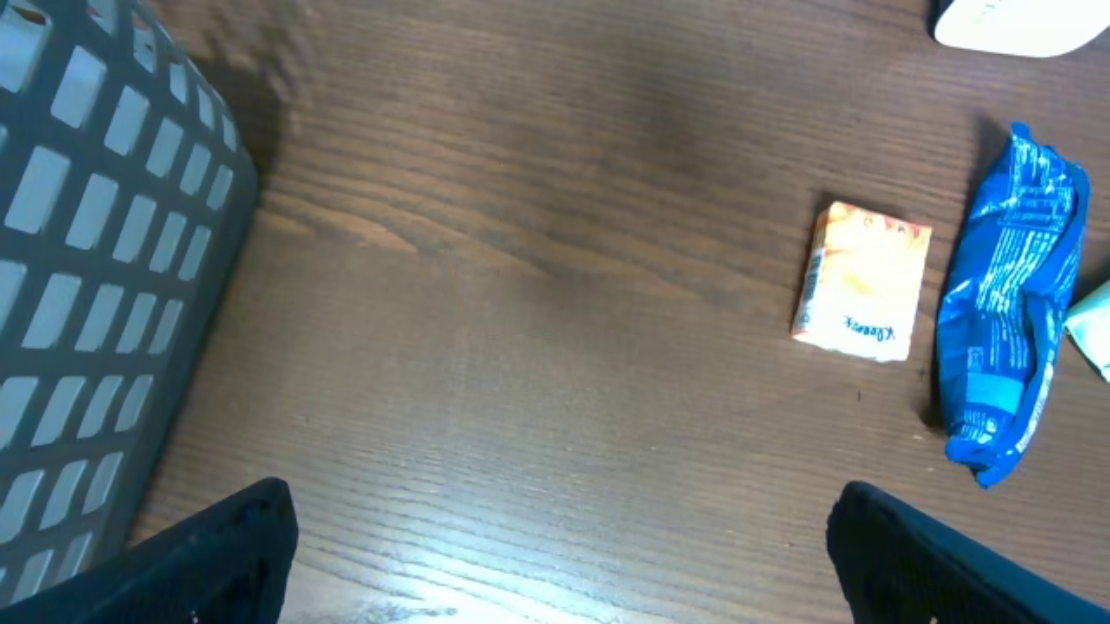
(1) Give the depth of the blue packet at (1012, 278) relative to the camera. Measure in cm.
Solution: ~30.0 centimeters.
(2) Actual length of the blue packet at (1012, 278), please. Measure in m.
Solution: ~0.173 meters.
